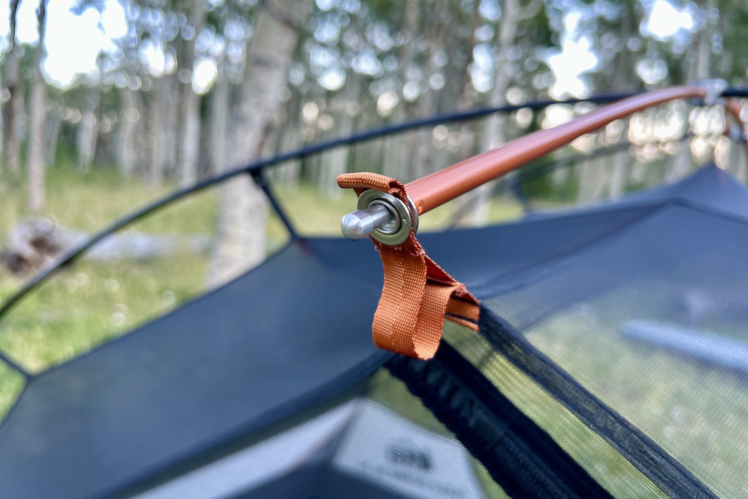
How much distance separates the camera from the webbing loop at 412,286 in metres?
approx. 0.209 m
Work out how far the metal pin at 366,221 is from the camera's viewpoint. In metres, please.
approx. 0.176 m
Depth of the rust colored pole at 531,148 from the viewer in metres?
approx. 0.251 m
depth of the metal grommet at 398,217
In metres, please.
approx. 0.186 m
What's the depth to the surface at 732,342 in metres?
approx. 0.294 m
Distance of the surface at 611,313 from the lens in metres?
approx. 0.300 m
